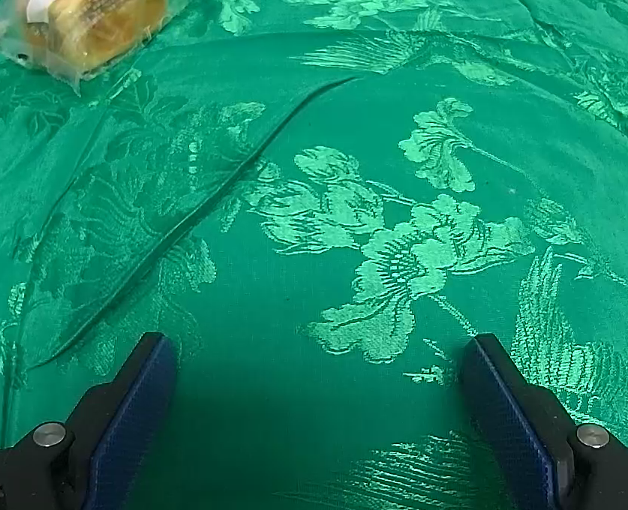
Q: quick check: the spot at column 222, row 445 or the spot at column 117, row 189 closer to cam?
A: That's the spot at column 222, row 445.
Q: Tell me if the bagged bread @ column 95, row 4 is beyond 10cm from the camera.
A: yep
Q: From the camera, how far is the spot at column 621, row 392?
A: Around 11cm.
Q: What distance is the spot at column 245, row 379 from the camera at?
A: 12cm.
Q: What's the z-distance of the spot at column 73, row 472 from the camera?
A: It's 6cm away.
